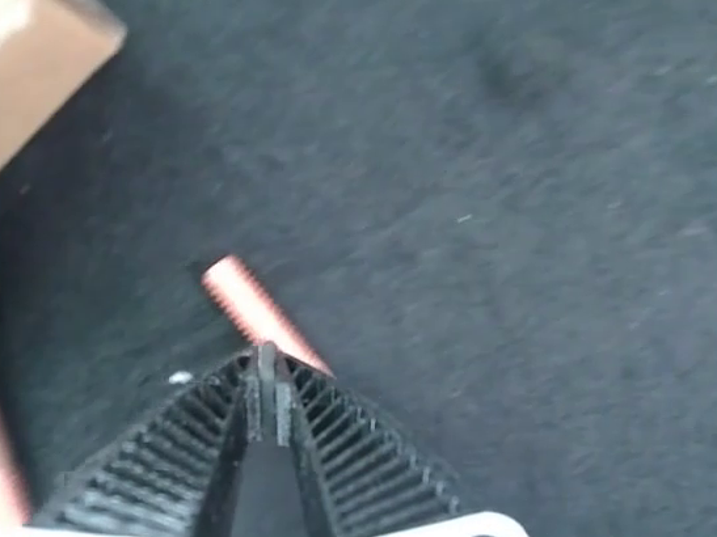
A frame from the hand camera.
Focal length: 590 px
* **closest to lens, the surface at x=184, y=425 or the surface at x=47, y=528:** the surface at x=47, y=528
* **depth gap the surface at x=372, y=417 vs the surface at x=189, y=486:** 20 mm
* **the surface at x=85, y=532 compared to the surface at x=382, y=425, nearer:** the surface at x=85, y=532
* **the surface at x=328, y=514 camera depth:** 82 mm
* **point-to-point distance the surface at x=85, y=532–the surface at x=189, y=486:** 16 mm
